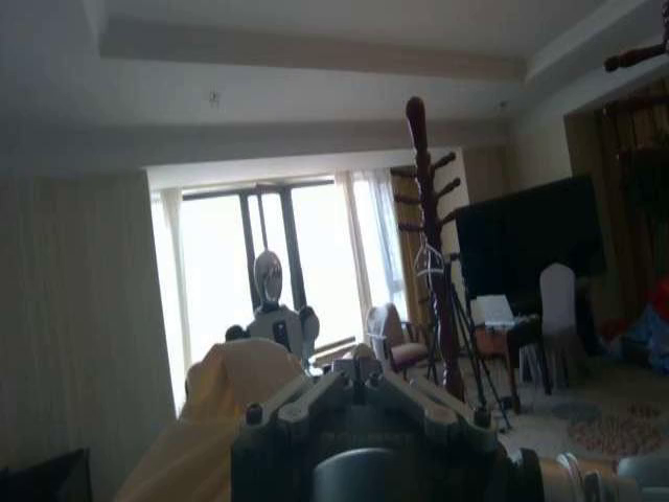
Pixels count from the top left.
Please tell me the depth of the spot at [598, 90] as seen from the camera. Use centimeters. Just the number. 391
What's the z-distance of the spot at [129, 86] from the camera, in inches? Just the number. 94
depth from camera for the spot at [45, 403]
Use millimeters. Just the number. 2594
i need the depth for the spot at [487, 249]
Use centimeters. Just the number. 430
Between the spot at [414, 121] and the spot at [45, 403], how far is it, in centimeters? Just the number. 310
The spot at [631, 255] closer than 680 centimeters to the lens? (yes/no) Yes
